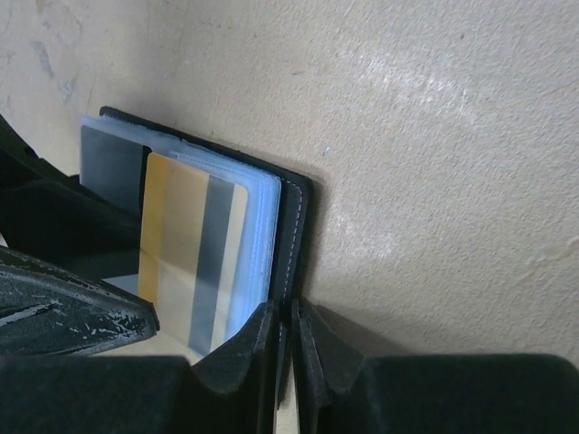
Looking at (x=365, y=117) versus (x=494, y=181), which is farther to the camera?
(x=365, y=117)

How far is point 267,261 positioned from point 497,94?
0.305 ft

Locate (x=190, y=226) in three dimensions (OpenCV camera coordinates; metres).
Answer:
(-0.043, 0.004, 0.172)

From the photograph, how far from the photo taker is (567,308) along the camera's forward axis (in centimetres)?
9.7

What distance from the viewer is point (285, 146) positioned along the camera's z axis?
0.147 m

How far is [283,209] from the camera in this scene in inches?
5.67

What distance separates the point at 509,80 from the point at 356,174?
50 millimetres

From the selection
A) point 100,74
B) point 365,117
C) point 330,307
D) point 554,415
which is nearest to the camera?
point 554,415

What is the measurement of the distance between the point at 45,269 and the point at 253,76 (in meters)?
0.101

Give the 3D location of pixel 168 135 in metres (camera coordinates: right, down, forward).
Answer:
(-0.055, -0.036, 0.179)

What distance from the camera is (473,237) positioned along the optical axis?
0.358 feet

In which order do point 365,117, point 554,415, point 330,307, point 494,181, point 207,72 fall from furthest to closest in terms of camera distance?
point 207,72 > point 330,307 > point 365,117 > point 494,181 > point 554,415

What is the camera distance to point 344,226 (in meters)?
0.136

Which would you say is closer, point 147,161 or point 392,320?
point 392,320

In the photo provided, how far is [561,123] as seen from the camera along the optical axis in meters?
0.092

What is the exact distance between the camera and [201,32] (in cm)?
16.7

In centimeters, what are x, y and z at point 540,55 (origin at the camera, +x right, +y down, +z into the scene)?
(5.9, -3.8, 9.3)

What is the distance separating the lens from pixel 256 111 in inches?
6.06

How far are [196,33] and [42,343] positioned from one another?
136mm

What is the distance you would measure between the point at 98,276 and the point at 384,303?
14.1 centimetres

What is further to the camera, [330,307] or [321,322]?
[330,307]

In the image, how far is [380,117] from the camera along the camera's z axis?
0.121m

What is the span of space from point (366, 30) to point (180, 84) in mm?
95
